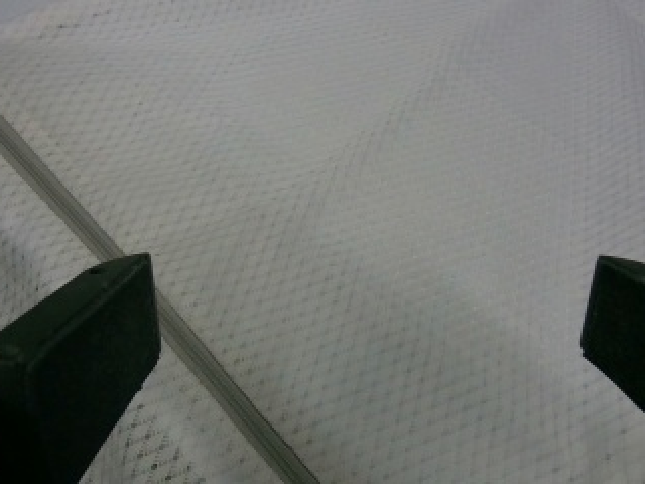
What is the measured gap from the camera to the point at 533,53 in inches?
11.64

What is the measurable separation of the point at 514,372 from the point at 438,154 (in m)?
0.123

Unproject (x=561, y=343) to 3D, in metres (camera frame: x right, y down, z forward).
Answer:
(0.113, 0.048, 0.204)

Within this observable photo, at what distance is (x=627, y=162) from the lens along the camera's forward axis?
260mm

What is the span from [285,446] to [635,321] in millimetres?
134

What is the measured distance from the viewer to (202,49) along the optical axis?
27.0cm

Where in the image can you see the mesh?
(390, 202)

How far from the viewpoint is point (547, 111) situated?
0.272 metres

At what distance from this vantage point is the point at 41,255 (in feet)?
0.662

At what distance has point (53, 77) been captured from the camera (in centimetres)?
25.0

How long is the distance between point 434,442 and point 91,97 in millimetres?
252

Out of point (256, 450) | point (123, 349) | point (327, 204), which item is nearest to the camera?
point (123, 349)

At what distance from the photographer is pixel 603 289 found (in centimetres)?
8.6

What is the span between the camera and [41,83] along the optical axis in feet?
0.824

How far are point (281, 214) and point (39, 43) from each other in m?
0.191

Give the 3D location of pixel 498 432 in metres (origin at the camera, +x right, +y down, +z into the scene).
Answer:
(0.074, 0.080, 0.180)

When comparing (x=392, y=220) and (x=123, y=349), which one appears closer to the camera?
(x=123, y=349)

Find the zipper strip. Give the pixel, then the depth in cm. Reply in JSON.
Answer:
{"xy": [107, 247], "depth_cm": 20.4}

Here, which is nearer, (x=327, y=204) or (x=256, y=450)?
(x=256, y=450)
